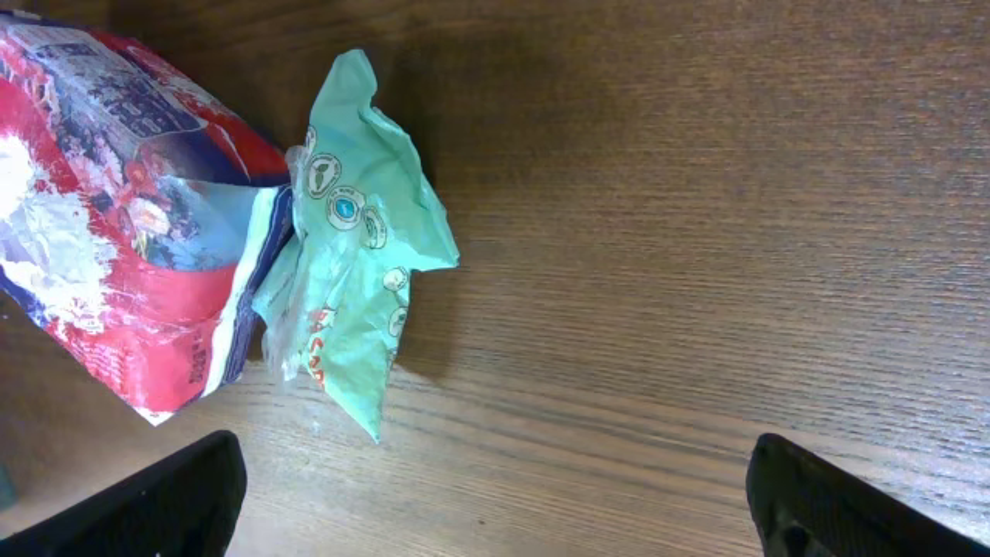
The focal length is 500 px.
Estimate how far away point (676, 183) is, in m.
0.153
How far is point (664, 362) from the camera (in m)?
0.171
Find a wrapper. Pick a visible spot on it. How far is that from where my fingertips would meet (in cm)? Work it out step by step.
Where the fingertips would meet: pixel (489, 461), depth ≈ 9.5 cm
Wrapper: pixel (146, 195), depth ≈ 16.5 cm
Ahead = object depth - fingertip depth = 16.5 - 9.5 = 7.0 cm
Right of the fingertips ≈ -11.4 cm
Down from the fingertips ≈ -6.2 cm
Distance = √(ahead² + right² + down²) = √(7.0² + (-11.4)² + (-6.2)²) = 14.7 cm
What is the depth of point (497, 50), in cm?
16.3
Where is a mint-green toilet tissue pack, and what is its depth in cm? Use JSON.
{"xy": [368, 215], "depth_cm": 14.6}
